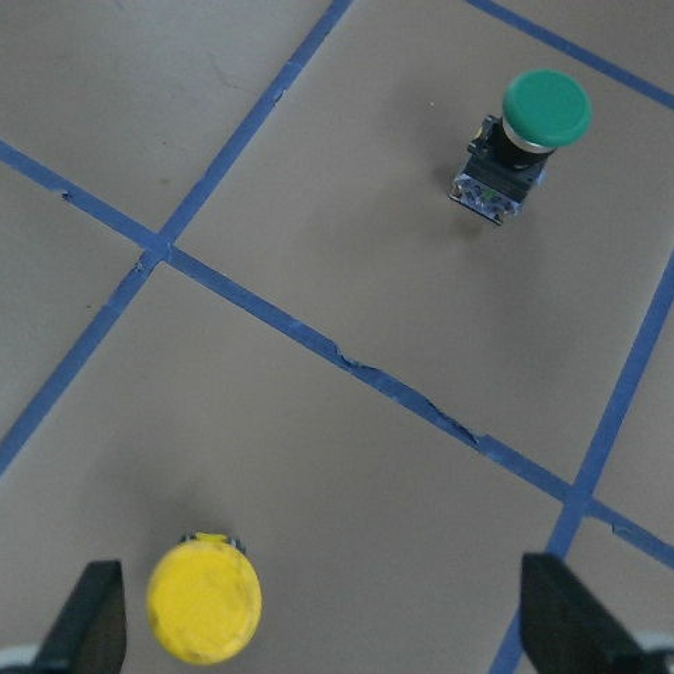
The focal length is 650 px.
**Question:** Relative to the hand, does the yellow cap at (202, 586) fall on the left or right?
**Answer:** left

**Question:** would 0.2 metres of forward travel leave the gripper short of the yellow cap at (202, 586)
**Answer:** no

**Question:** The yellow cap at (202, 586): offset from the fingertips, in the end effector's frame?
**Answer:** left: 0.037 metres, down: 0.043 metres, forward: 0.076 metres

